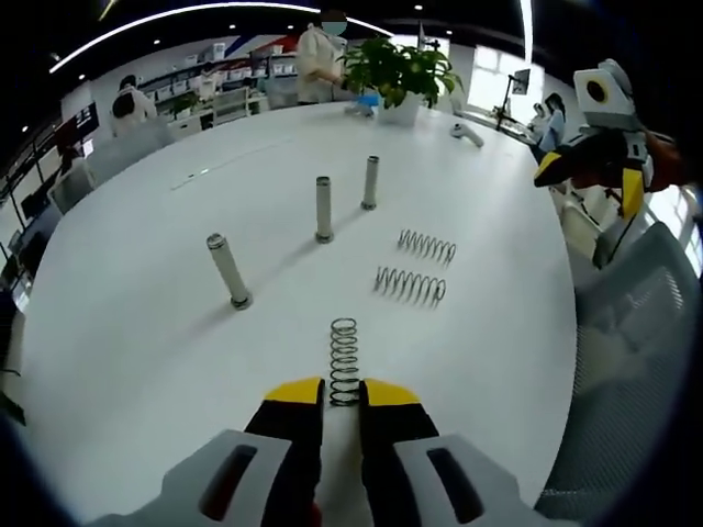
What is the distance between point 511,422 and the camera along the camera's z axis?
0.097 meters

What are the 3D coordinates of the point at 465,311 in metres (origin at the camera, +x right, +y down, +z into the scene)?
(0.091, 0.029, 0.158)

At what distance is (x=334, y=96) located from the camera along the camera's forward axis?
116.0 centimetres

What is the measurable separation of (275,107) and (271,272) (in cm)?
229.4

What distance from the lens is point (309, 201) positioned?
25.5 cm

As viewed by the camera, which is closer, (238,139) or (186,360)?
(186,360)

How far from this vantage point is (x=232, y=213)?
0.238 m

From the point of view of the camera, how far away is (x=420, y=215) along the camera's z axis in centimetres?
24.4

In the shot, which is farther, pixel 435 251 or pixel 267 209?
pixel 267 209

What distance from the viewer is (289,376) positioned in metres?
0.124

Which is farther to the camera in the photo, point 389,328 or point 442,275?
point 442,275

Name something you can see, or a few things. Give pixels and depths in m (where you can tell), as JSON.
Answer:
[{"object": "pins", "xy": [324, 210], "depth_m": 0.182}, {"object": "table", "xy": [133, 331]}]

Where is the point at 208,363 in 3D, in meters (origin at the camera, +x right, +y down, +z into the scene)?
(-0.089, 0.059, 0.123)

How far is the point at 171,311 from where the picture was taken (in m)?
0.147

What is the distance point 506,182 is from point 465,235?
29.4 centimetres

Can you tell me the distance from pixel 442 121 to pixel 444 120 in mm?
94

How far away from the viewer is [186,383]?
0.111 meters

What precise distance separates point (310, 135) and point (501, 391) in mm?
582
